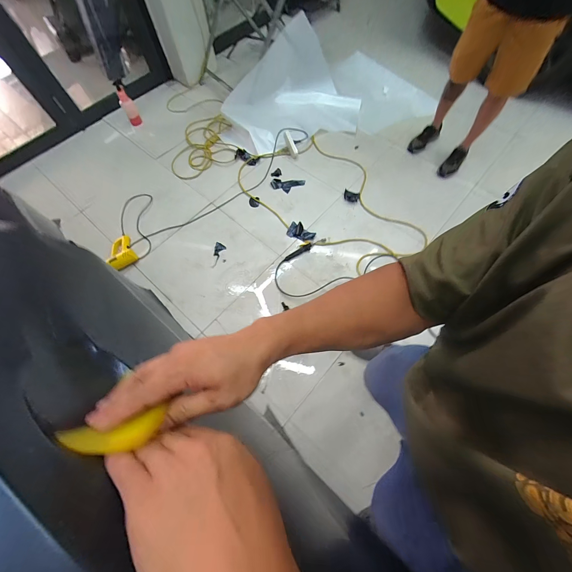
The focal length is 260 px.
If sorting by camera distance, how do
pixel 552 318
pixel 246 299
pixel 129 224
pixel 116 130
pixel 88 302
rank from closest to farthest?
pixel 552 318
pixel 88 302
pixel 246 299
pixel 129 224
pixel 116 130

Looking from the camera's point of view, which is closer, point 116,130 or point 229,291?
point 229,291

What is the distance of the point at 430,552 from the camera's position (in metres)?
0.495

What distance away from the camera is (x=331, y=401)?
123.4 centimetres

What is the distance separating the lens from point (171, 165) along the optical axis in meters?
1.956

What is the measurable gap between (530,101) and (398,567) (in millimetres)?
2842

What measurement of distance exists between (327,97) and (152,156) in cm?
145.7

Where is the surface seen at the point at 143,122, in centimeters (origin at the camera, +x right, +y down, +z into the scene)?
(-114.1, -131.5, 211.9)

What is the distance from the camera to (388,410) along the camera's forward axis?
29.08 inches

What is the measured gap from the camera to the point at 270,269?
1.522 m

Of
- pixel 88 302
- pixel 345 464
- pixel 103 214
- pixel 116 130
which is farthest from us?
pixel 116 130

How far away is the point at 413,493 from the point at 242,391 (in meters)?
0.537

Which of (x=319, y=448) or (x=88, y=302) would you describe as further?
(x=319, y=448)

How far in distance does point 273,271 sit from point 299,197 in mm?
573

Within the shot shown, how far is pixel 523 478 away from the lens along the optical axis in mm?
200

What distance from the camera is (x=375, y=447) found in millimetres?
1150

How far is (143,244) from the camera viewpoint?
1.624 meters

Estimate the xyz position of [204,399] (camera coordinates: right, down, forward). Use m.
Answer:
(-0.070, 0.098, 0.227)

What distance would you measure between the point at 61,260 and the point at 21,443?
11.48 inches

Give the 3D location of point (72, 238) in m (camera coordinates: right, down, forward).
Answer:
(-1.434, -0.320, 1.768)

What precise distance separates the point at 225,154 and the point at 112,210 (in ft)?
2.955

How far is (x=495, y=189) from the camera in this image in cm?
179.2
